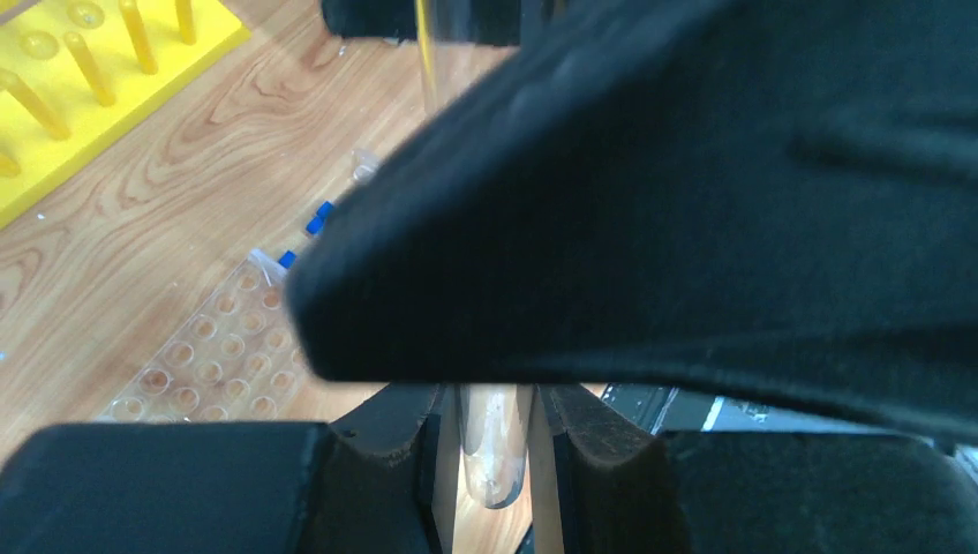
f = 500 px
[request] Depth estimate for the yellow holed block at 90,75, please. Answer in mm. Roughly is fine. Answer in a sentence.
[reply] From the look of it, the yellow holed block at 90,75 is 285 mm from the camera.
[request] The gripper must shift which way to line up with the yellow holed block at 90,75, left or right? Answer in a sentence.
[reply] The yellow holed block at 90,75 lies to the gripper's left.
